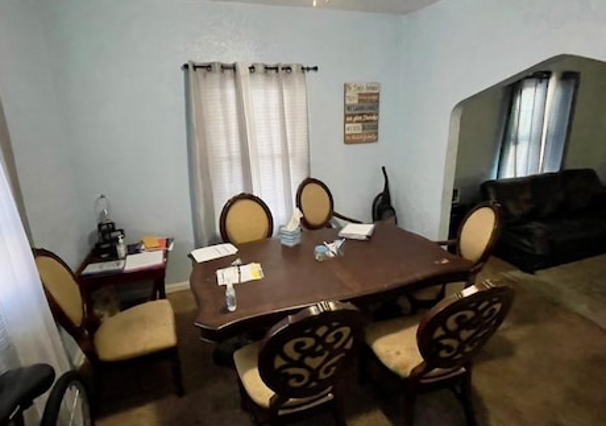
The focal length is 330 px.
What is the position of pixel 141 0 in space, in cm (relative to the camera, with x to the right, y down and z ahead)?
(-125, -164, 274)

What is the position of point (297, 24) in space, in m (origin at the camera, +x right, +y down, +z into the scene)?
(-0.05, -1.73, 3.18)

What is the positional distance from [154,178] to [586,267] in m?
4.42

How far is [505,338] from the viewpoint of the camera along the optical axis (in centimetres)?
237

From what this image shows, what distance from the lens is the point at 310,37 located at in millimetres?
3253

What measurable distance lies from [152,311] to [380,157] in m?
2.80

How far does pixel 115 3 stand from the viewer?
8.79ft

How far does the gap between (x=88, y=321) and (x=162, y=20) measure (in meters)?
2.33

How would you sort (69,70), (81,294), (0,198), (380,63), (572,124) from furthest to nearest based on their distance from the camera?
1. (572,124)
2. (380,63)
3. (69,70)
4. (81,294)
5. (0,198)

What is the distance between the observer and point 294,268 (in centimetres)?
200

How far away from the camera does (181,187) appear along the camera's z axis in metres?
3.14

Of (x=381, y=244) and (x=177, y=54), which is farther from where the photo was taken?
(x=177, y=54)

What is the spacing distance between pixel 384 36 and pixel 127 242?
3219mm

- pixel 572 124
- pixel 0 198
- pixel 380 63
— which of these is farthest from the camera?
pixel 572 124

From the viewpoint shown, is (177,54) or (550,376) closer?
(550,376)

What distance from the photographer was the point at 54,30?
258 centimetres

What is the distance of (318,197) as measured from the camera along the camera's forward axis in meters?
3.27

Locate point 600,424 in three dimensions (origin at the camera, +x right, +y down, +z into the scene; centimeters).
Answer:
(160, 114, 169)

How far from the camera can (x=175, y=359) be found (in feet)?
6.32

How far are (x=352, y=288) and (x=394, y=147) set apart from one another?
8.30 feet

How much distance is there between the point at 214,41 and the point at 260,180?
4.07ft

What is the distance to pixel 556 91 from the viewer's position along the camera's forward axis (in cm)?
425
